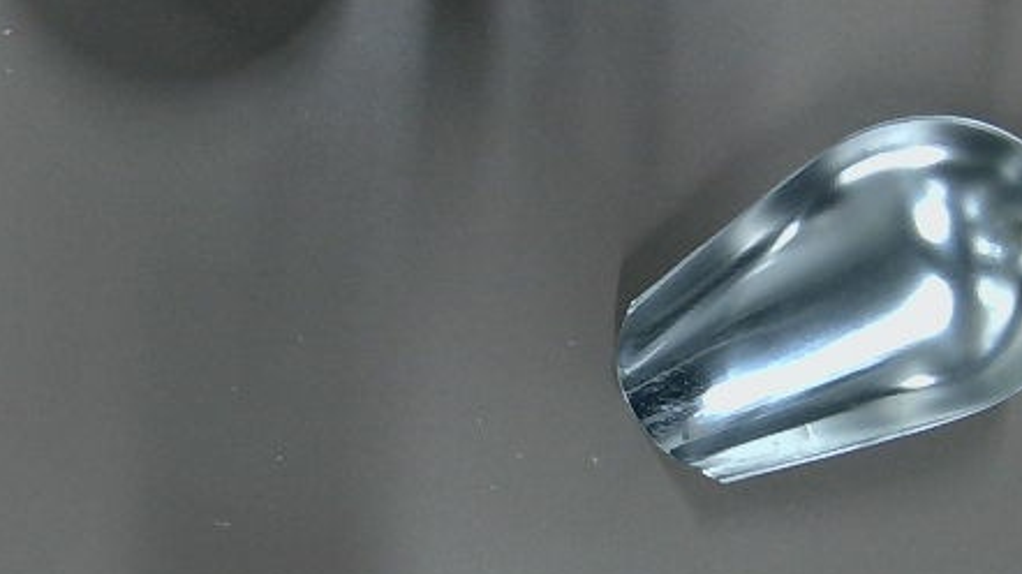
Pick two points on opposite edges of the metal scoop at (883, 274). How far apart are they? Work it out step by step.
Actual size ≈ 9.8 cm
Edge pixels: (840, 143), (934, 424)
Size in the image = sqrt((934 - 840)^2 + (424 - 143)^2) = 296 px
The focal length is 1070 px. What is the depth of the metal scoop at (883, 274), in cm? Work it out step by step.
Depth = focal length * actual size / size in the image = 1070 * 9.8 / 296 = 35.4 cm
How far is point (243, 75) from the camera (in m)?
0.39
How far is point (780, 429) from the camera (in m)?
0.36
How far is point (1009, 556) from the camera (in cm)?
37.4
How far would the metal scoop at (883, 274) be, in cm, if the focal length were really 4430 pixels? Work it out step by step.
Depth = focal length * actual size / size in the image = 4430 * 9.8 / 296 = 146.7 cm
